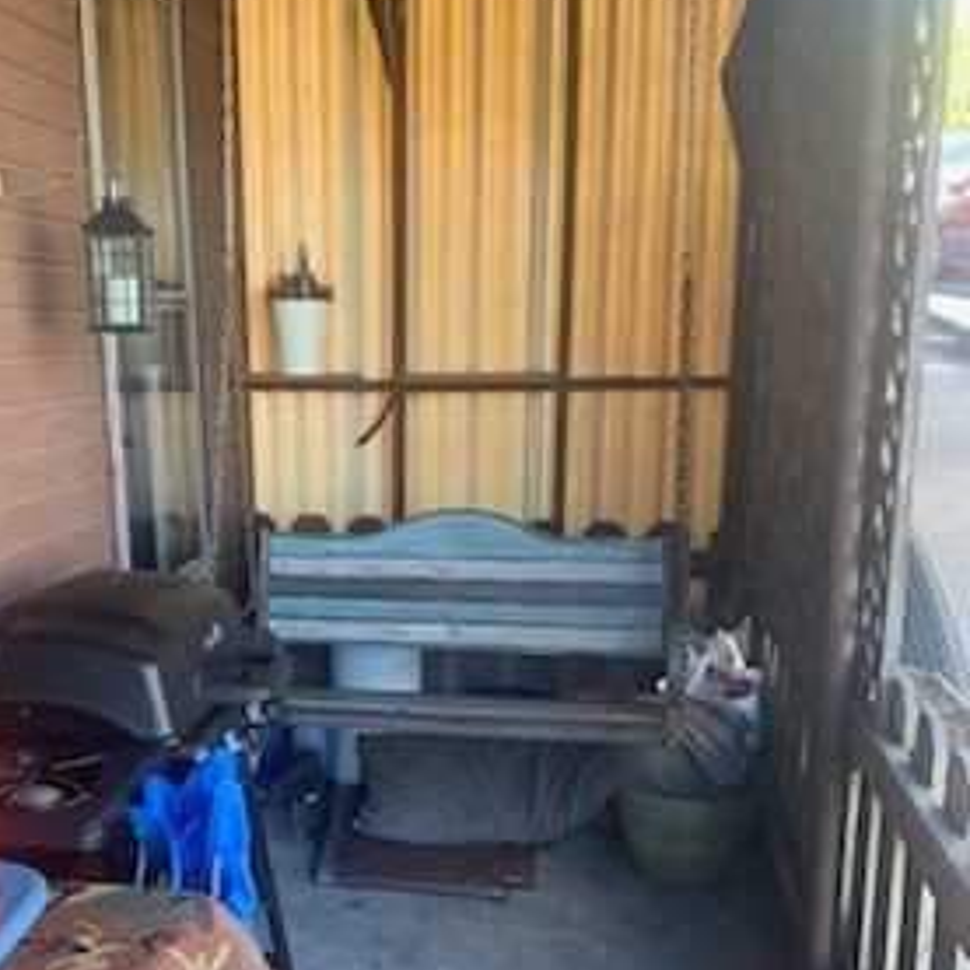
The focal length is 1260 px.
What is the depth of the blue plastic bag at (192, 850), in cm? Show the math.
Endpoints: (223, 745), (252, 932)
Real size ~ 32.5 cm
Apparent size = sqrt((252 - 223)**2 + (932 - 745)**2) = 189 px
Distance = focal length * real size / apparent size = 1260 * 32.5 / 189 = 216.7 cm
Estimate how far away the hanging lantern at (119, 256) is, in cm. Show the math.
Endpoints: (115, 178), (126, 335)
Real size ~ 33.9 cm
Apparent size = sqrt((126 - 115)**2 + (335 - 178)**2) = 157 px
Distance = focal length * real size / apparent size = 1260 * 33.9 / 157 = 272.1 cm
